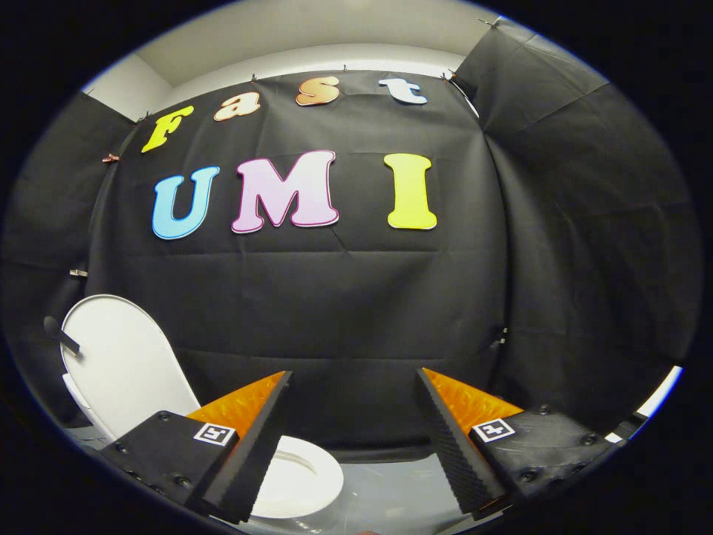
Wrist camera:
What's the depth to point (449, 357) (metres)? 0.650
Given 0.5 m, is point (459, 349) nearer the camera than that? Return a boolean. False
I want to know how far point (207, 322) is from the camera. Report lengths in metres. 0.671
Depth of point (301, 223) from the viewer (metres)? 0.712
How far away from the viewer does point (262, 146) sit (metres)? 0.759
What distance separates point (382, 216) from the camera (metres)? 0.711
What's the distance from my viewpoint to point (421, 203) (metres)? 0.713
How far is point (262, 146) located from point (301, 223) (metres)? 0.415
